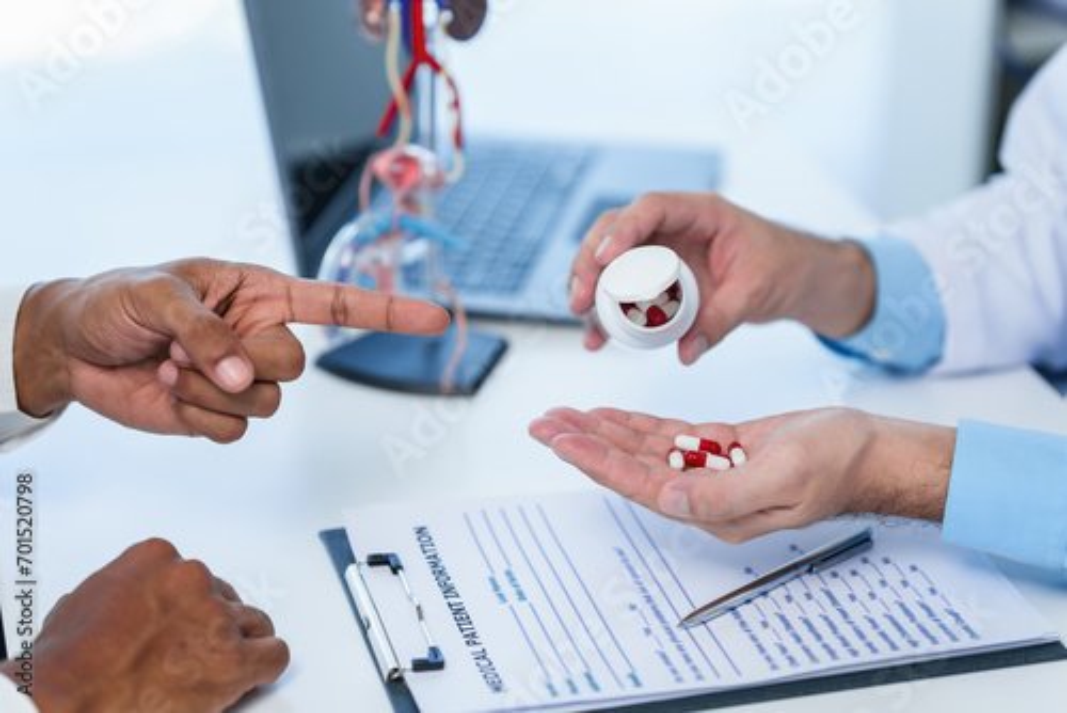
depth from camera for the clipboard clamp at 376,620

1173 mm.

